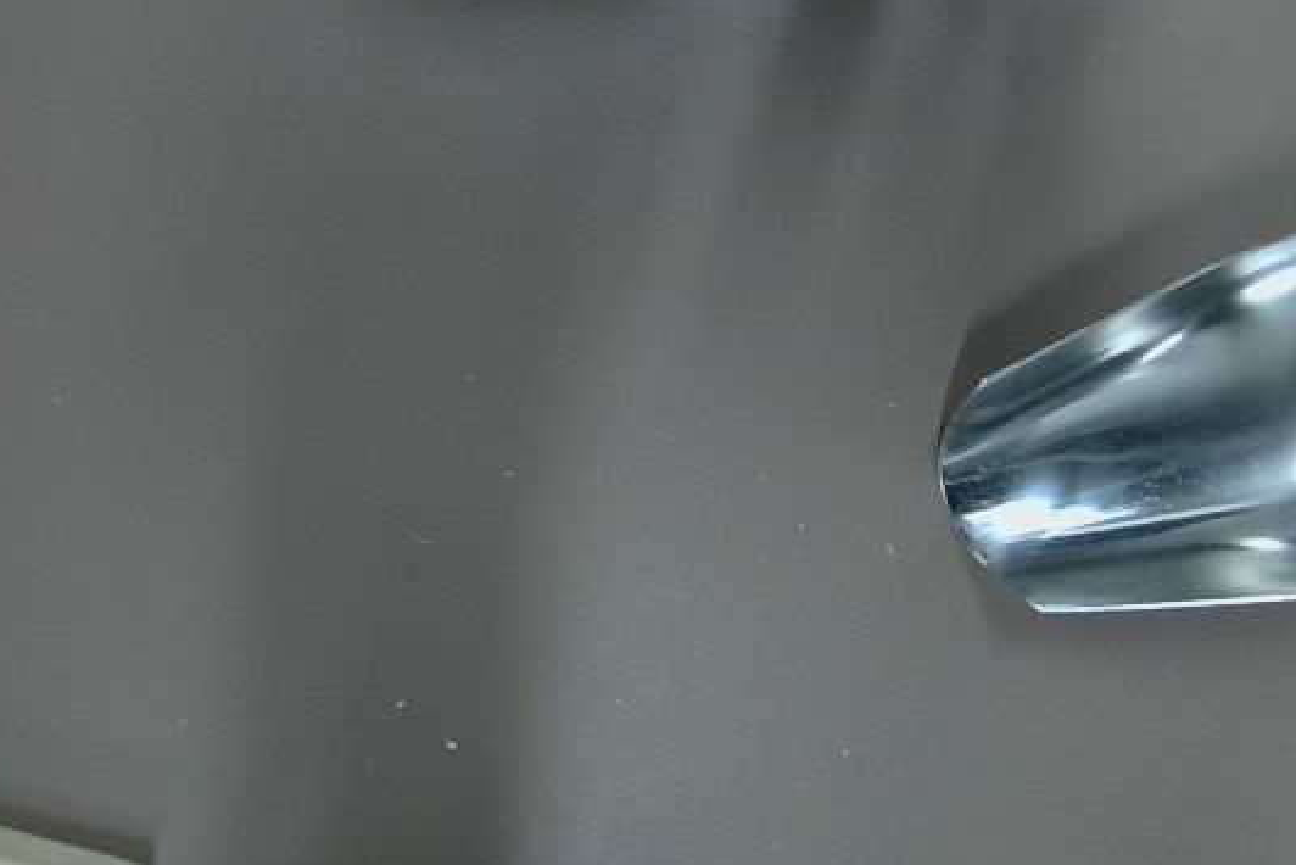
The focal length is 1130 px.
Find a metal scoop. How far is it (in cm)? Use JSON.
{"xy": [1236, 442], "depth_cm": 31.2}
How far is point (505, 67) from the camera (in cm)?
32.5
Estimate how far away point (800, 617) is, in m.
0.336
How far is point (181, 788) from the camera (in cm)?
33.5
